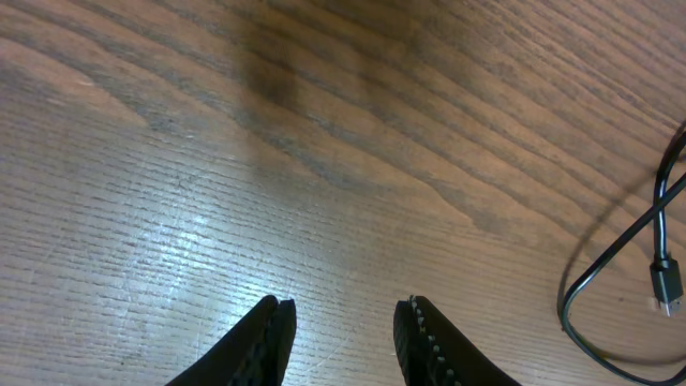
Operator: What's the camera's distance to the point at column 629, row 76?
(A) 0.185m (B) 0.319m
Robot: (A)
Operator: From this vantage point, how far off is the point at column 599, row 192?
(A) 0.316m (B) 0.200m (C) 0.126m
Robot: (B)
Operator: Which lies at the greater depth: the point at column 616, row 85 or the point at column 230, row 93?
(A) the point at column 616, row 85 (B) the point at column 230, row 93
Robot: (A)
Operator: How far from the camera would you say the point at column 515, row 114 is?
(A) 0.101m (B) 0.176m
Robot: (B)
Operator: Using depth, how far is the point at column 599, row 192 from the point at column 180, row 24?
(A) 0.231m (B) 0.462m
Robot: (A)
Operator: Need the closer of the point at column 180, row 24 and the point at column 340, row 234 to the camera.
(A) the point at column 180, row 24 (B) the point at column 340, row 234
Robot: (A)
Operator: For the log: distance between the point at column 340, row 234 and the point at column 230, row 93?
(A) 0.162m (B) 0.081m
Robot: (B)
